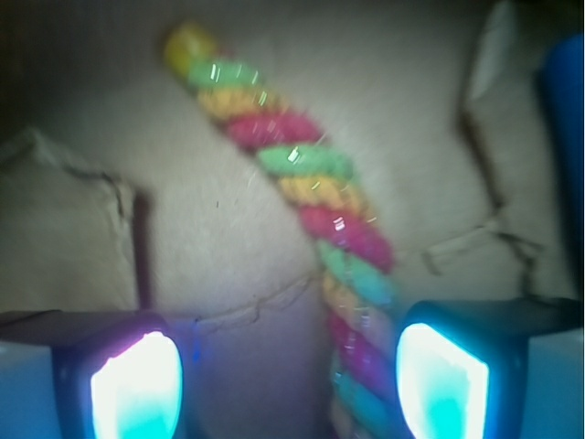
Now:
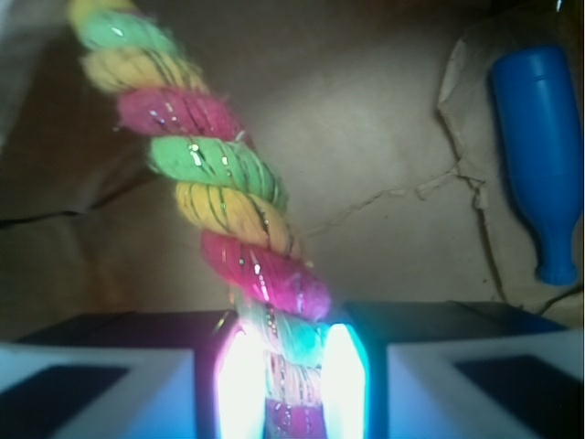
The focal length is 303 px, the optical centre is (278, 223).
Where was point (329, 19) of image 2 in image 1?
out of view
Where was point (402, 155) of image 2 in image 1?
[403, 188]
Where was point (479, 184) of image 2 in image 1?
[534, 251]
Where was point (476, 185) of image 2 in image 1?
[529, 252]
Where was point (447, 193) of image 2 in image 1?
[479, 264]
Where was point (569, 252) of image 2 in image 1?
out of view
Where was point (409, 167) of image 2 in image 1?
[413, 211]
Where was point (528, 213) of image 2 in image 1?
out of view
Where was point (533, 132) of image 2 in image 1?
out of view
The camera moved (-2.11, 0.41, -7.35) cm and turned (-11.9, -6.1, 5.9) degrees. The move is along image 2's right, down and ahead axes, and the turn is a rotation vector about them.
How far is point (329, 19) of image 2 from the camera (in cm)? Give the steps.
In image 1: out of view, so can't triangulate
Depth ≈ 12.7 cm
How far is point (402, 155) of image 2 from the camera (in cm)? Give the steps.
In image 1: (403, 188)
Lens distortion: small
Corrected for the turn = (403, 188) rotated by (11.9, 6.1, -5.9) degrees = (442, 102)
Parallax in y = 102 − 155 = -53 px
Pixels from centre = 102 − 223 = -121 px
Depth = (focal length × move down − pixels from centre × move ahead) / parallax = (303 × 0.41 − (-121) × (-7.35)) / (-53) = (124.23 − 889.35) / (-53) = -765.12 / (-53) = 14.4 cm
